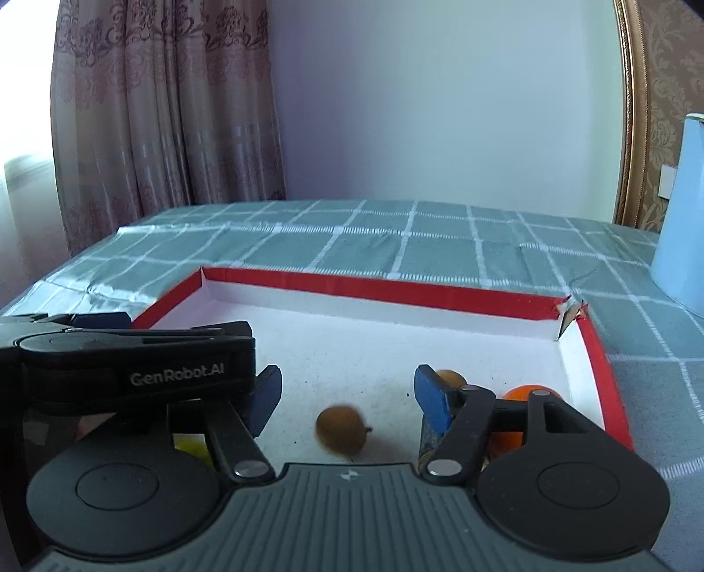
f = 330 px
Q1. The blurred brown fruit seen at 341,431 — depth, in cm?
A1. 14.8 centimetres

Q2. From where this photo was taken, how far away is the spot at pixel 140,347, in cm?
A2. 6.9 centimetres

Q3. Let me check the distance from the blurred brown fruit seen at 341,431 to the spot at pixel 322,102. [cm]
A3. 118.9 centimetres

Q4. Straight-line distance, the spot at pixel 140,347 to the spot at pixel 321,393, in cm?
A4. 13.8 centimetres

Q5. Pick the nearer of the spot at pixel 348,258 and the spot at pixel 322,102.
A5. The spot at pixel 348,258

Q6. Checking: how far is the spot at pixel 577,113 from my camera right now, in cm?
A6. 65.9 centimetres

Q7. Compute the depth of the spot at pixel 467,191 in camera coordinates. [cm]
A7. 96.7 centimetres

